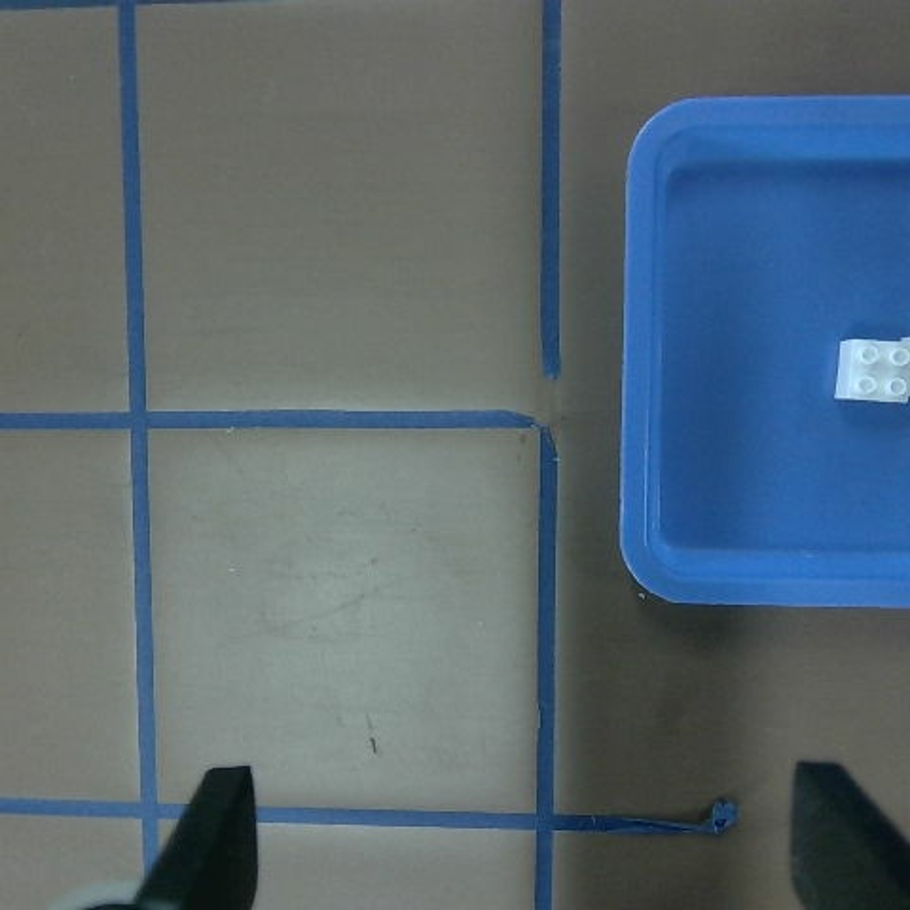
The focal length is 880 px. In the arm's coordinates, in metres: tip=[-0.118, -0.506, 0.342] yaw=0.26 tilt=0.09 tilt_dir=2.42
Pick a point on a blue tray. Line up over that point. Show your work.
Blue tray: at (799, 226)
Spot straight below the gripper: (518, 534)
Offset right in the picture ≈ 0.159 m
Offset up in the picture ≈ 0.170 m
Picture right, in the arm's axes = (cos(yaw), sin(yaw)) = (cos(0.26), sin(0.26)) = (0.966, 0.257)
Picture up, in the arm's axes = (-sin(yaw), cos(yaw)) = (-0.257, 0.966)
Move = offset right × picture right + offset up × picture up = 0.159 × (0.966, 0.257) + 0.170 × (-0.257, 0.966) = (0.110, 0.205) m
New position = tip + move = (-0.118, -0.506) + (0.110, 0.205) = (-0.008, -0.301) m
Length of the move = √(0.110² + 0.205²) = 0.233 m
Already lined up (within 0.02 m)? 0.233 ≥ 0.02, so no
